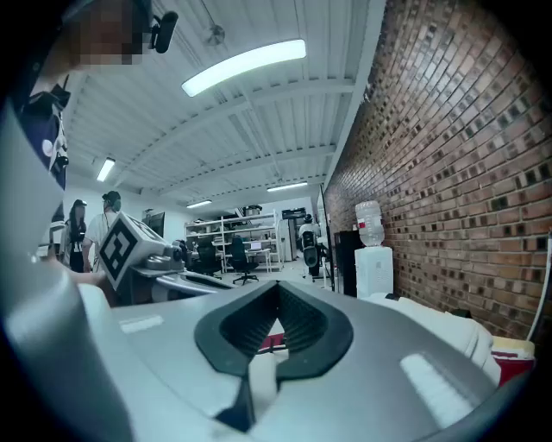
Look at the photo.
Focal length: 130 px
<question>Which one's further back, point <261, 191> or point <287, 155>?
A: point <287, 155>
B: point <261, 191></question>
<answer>B</answer>
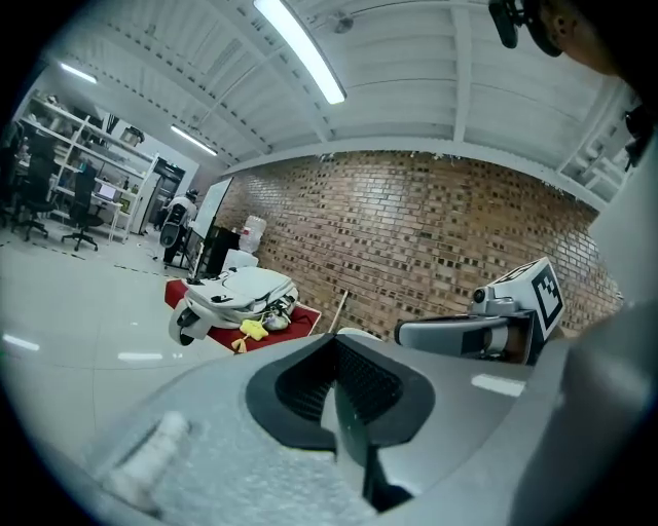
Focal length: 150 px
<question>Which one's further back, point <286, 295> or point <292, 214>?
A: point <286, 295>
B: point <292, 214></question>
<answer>B</answer>
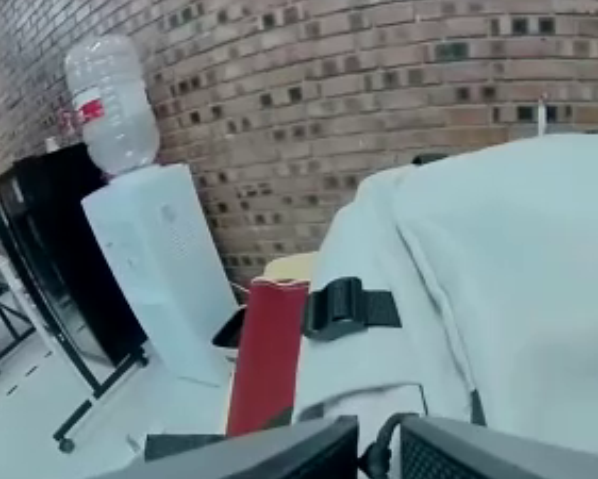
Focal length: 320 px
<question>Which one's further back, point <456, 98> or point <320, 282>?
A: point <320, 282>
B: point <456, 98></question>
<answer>B</answer>
